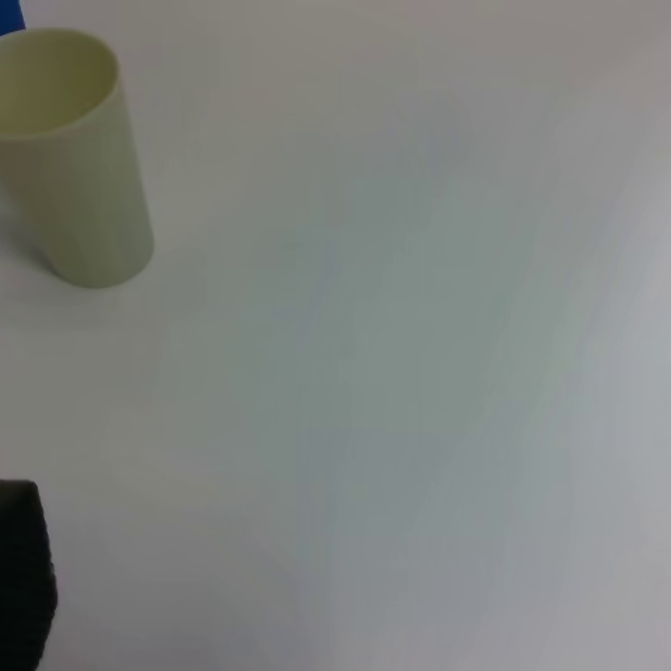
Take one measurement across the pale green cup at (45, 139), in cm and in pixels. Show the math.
True size: about 12.6 cm
Edge pixels: (23, 31), (75, 282)
Apparent size = sqrt((75 - 23)^2 + (282 - 31)^2) = 256 px
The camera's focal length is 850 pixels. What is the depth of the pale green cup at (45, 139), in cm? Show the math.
Distance from the camera = focal length * true size / apparent size = 850 * 12.6 / 256 = 41.8 cm
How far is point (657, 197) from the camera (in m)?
0.523
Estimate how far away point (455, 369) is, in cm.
43.5
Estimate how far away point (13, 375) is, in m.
0.419
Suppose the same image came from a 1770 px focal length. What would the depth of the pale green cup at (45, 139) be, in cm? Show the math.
Distance from the camera = focal length * true size / apparent size = 1770 * 12.6 / 256 = 87.1 cm
